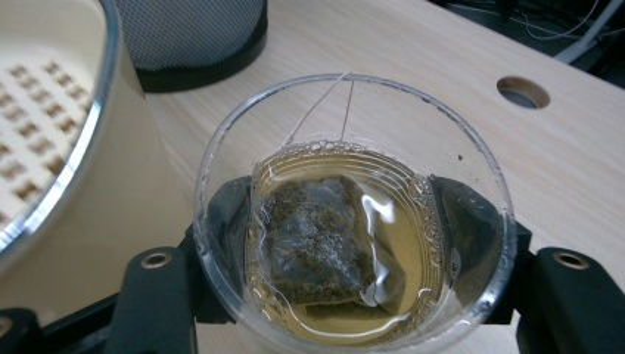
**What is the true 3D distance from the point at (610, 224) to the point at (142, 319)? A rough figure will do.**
roughly 12 in

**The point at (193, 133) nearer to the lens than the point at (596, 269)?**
no

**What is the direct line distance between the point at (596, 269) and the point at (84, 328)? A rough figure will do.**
That's roughly 4 in.

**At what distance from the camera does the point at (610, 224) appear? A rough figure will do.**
Around 9 in.

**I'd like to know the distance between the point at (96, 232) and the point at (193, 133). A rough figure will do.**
Somewhere around 7 in.

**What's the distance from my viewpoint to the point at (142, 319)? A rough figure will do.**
The camera is 2 in from the point at (142, 319).

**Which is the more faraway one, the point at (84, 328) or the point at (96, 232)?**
I think the point at (96, 232).

